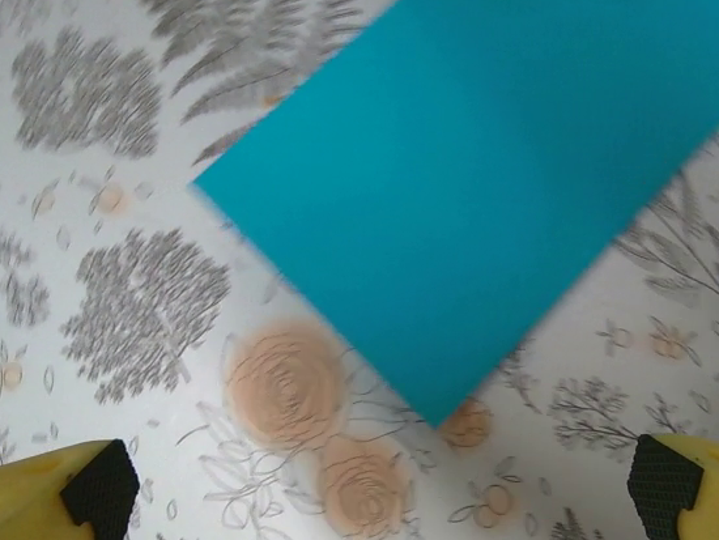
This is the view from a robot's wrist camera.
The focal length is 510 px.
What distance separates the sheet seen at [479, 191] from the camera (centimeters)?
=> around 15.3cm
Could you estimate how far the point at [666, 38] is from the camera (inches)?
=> around 6.4in
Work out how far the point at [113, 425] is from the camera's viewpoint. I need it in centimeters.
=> around 17.7cm
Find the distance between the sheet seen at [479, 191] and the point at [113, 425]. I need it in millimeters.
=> around 145mm
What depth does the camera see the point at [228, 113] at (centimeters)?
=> around 19.4cm
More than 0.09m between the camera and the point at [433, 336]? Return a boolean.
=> true
